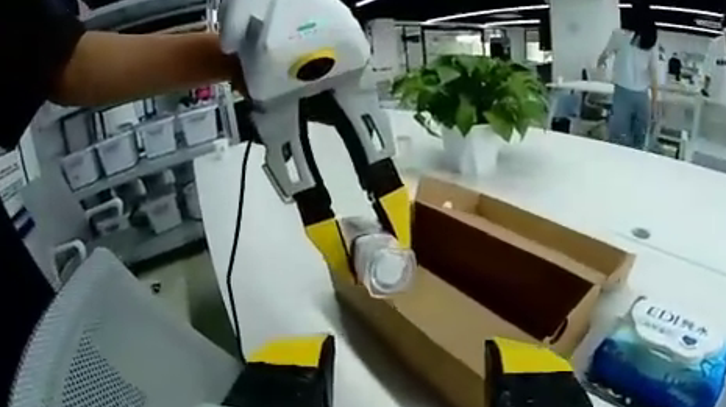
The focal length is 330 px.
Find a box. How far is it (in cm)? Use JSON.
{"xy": [503, 272], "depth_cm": 36.6}
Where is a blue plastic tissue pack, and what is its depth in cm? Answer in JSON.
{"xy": [662, 362], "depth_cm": 19.6}
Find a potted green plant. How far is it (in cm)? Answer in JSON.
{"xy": [484, 100], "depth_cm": 72.0}
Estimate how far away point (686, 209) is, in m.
0.53
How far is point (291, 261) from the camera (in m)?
0.51
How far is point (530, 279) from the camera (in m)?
0.34
